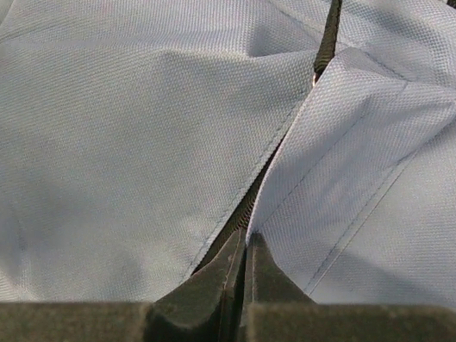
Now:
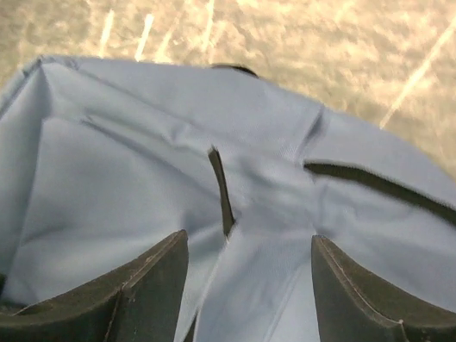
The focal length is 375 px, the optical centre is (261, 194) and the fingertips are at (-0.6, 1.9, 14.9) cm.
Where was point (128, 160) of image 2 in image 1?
out of view
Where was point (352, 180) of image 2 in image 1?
out of view
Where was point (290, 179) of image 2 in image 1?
[426, 15]
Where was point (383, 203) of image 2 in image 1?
out of view
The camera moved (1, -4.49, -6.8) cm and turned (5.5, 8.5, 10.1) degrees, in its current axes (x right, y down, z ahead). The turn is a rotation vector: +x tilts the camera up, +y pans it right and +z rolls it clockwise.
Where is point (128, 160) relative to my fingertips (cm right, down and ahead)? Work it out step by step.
In image 1: out of view, so can't triangulate
Estimated depth ≈ 21.5 cm
Right of the camera = (x − centre x) × depth ÷ focal length = (128 − 261) × 21.5 ÷ 375 = -7.6 cm
Down from the camera = (y − centre y) × depth ÷ focal length = (160 − 194) × 21.5 ÷ 375 = -1.9 cm
Offset = (right, down, depth) − fingertips = (-7.6, -1.9, 21.5) − (-0.6, 1.9, 14.9) = (-7.0, -3.8, 6.6) cm
Is that point where the fingertips would close? no
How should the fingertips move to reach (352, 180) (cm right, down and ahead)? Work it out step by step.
In image 1: out of view, so can't triangulate
Estimated depth ≈ 20.7 cm
Right of the camera = (x − centre x) × depth ÷ focal length = (352 − 261) × 20.7 ÷ 375 = 5.0 cm
Down from the camera = (y − centre y) × depth ÷ focal length = (180 − 194) × 20.7 ÷ 375 = -0.8 cm
Offset = (right, down, depth) − fingertips = (5.0, -0.8, 20.7) − (-0.6, 1.9, 14.9) = (5.6, -2.7, 5.8) cm
Is that point where the fingertips would close? no
